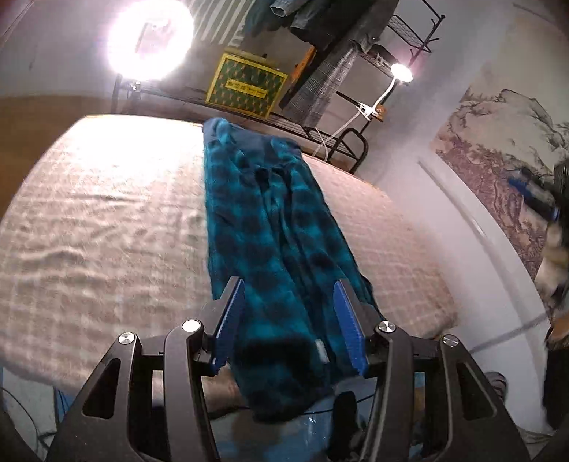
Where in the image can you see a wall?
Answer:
column 469, row 229
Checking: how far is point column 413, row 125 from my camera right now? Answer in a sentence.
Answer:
Point column 413, row 125 sits about 51.9 inches away.
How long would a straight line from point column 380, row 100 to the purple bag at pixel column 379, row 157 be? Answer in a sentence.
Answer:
I don't see the purple bag anywhere in the frame.
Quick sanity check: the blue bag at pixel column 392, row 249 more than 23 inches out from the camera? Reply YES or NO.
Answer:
I can't answer that: there isn't a blue bag in the photo.
